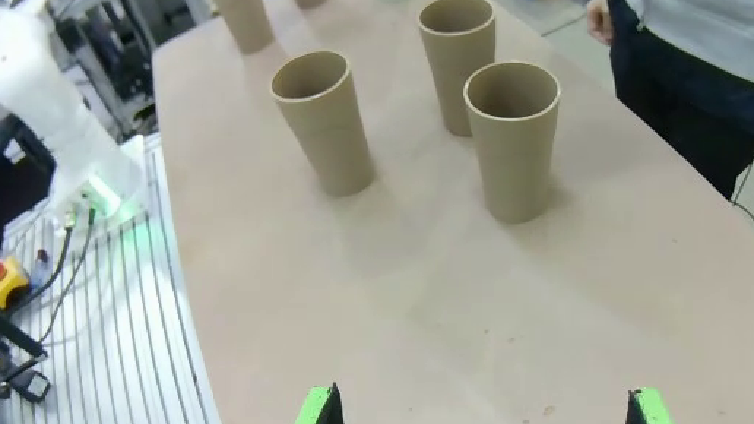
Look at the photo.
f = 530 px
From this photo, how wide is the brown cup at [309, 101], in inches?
2.8

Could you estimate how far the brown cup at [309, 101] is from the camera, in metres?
0.488

